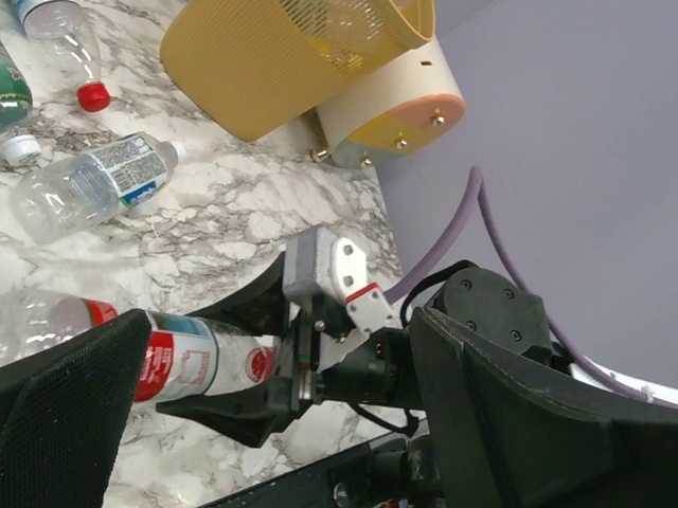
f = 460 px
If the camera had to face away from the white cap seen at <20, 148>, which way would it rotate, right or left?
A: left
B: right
B: right
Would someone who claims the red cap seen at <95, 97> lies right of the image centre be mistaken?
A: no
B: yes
B: yes
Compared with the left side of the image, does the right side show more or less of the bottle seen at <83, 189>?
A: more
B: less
B: less
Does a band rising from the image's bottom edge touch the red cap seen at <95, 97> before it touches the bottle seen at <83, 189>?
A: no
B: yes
A: no
